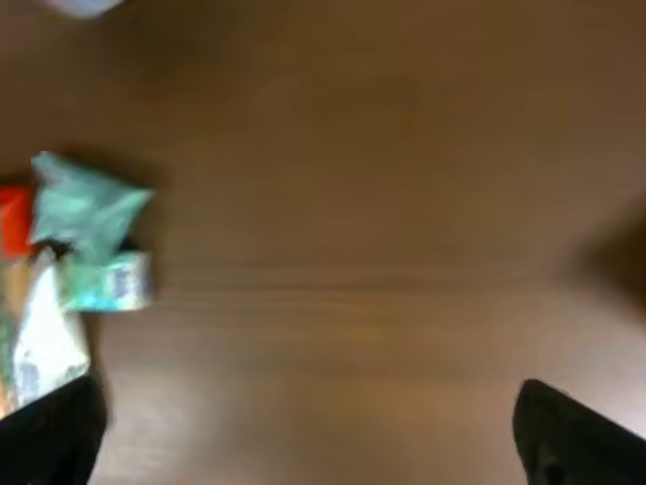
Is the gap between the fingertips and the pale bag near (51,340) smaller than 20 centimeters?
No
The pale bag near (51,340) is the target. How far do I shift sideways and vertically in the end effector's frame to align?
24.5 centimeters left; 18.6 centimeters down
